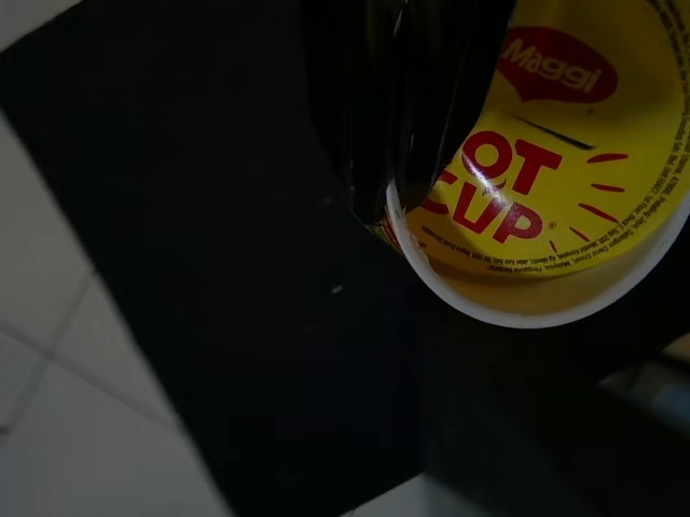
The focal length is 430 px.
Need depth of the spot at (566, 141) from the camera. A rough figure will do.
=> Around 11 cm.
The spot at (454, 269) and the spot at (544, 220): distance? A rough figure will do.
=> The distance is about 3 cm.
How far apart, point to point, are the spot at (554, 84) and the spot at (497, 175)? A rough figure will do.
=> About 3 cm apart.
Estimate depth: the spot at (497, 175). A rough figure will do.
=> About 13 cm from the camera.
Looking at this photo, what's the depth of the spot at (454, 269)? A rough figure will do.
=> The depth is 12 cm.
How far does the spot at (628, 221) sit from the spot at (566, 141)? A rough figure will do.
=> About 3 cm, straight-line.
Tell me the distance from the camera to the spot at (544, 220). A rough figure will do.
=> Close to 12 cm.
